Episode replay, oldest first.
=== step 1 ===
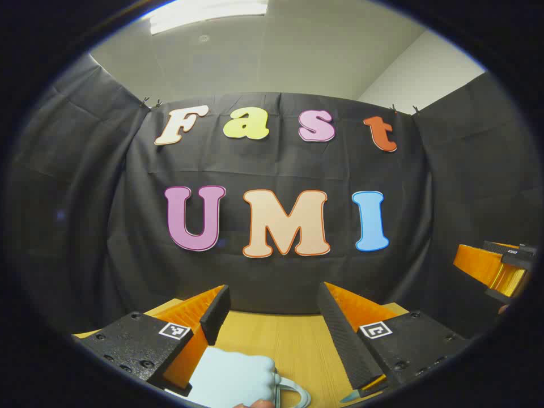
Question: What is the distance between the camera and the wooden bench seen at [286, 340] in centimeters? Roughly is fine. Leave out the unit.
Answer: 45

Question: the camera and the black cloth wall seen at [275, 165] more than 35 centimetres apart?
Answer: Yes

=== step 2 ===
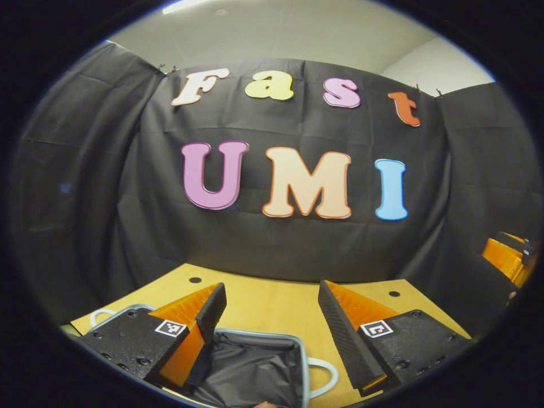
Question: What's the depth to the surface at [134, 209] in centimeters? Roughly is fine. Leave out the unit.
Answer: 71

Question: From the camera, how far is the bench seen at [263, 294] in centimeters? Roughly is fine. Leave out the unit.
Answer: 58

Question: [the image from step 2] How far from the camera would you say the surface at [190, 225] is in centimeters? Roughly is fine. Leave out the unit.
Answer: 71

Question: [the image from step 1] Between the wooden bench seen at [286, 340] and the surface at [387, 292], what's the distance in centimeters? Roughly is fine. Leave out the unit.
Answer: 54

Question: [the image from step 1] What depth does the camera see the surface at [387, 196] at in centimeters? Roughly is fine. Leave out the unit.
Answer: 70

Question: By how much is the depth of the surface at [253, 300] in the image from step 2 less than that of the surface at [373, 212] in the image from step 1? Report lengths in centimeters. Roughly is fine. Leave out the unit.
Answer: 15

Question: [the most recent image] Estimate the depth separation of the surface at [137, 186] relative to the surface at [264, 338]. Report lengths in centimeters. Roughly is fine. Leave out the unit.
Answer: 42

